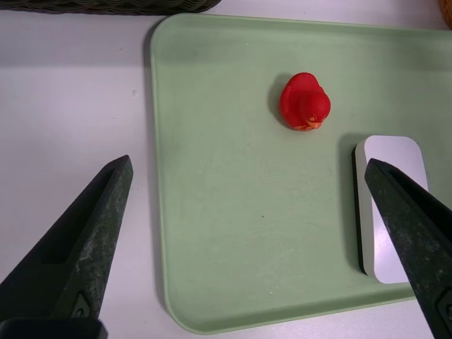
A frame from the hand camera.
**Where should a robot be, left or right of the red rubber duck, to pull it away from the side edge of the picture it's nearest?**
left

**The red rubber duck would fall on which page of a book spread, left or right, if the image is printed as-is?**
right

